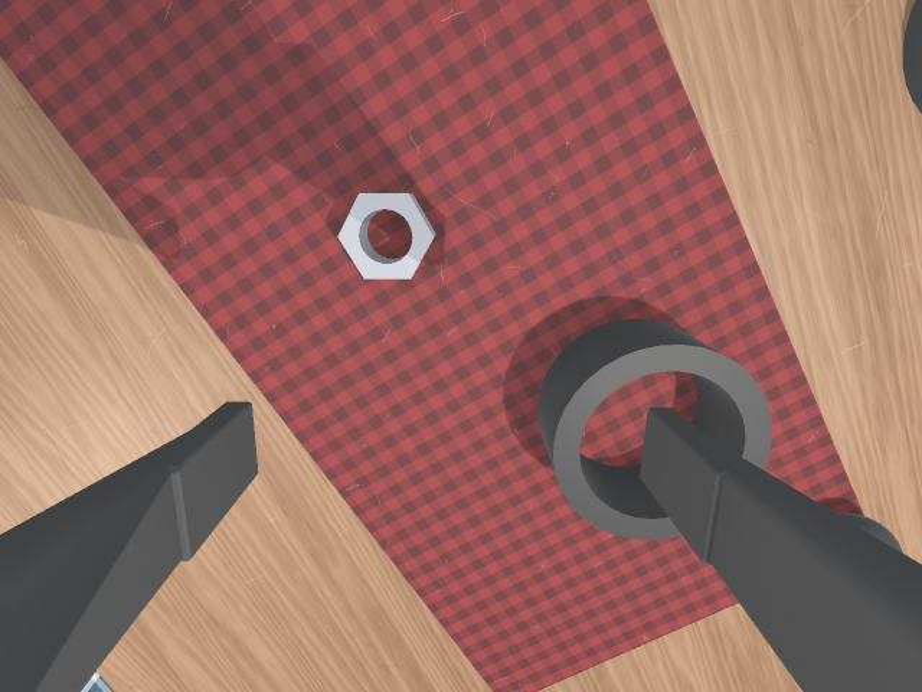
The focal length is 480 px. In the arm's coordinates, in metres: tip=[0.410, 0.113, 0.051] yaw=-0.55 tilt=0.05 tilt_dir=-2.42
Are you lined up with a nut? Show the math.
Nut: pixel (360, 241)
Going straight down, the gripper lands at: (456, 316)
Offset right in the picture ≈ -0.045 m
Offset up in the picture ≈ 0.039 m
Picture right, in the arm's axes = (cos(yaw), sin(yaw)) = (cos(-0.55), sin(-0.55)) = (0.853, -0.523)
Picture up, in the arm's axes = (-sin(yaw), cos(yaw)) = (0.523, 0.853)
Move = offset right * picture right + offset up * picture up = -0.045 * (0.853, -0.523) + 0.039 * (0.523, 0.853) = (-0.018, 0.057) m
Goal = tip + move = (0.410, 0.113) + (-0.018, 0.057) = (0.392, 0.170) m
Length of the move = sqrt((-0.018)^2 + 0.057^2) = 0.060 m
Lined up (within 0.02 m)? 0.060 >= 0.02, so no
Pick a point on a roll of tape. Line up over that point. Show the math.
Roll of tape: pixel (615, 365)
Going straight down, the gripper lands at: (456, 316)
Offset right in the picture ≈ 0.070 m
Offset up in the picture ≈ -0.010 m
Picture right, in the arm's axes = (cos(yaw), sin(yaw)) = (cos(-0.55), sin(-0.55)) = (0.853, -0.523)
Picture up, in the arm's axes = (-sin(yaw), cos(yaw)) = (0.523, 0.853)
Move = offset right * picture right + offset up * picture up = 0.070 * (0.853, -0.523) + (-0.010) * (0.523, 0.853) = (0.054, -0.045) m
Goal = tip + move = (0.410, 0.113) + (0.054, -0.045) = (0.464, 0.068) m
Length of the move = sqrt(0.054^2 + (-0.045)^2) = 0.070 m
Already lined up (within 0.02 m)? 0.070 >= 0.02, so no
